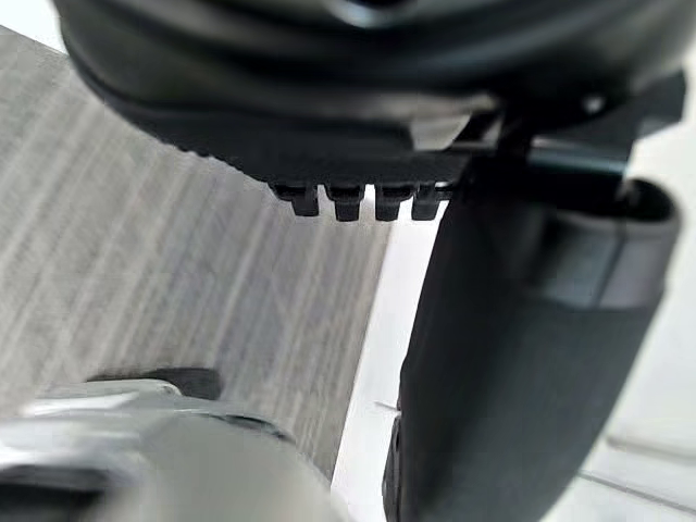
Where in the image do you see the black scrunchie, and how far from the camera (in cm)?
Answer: not in frame
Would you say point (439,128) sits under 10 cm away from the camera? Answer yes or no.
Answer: yes
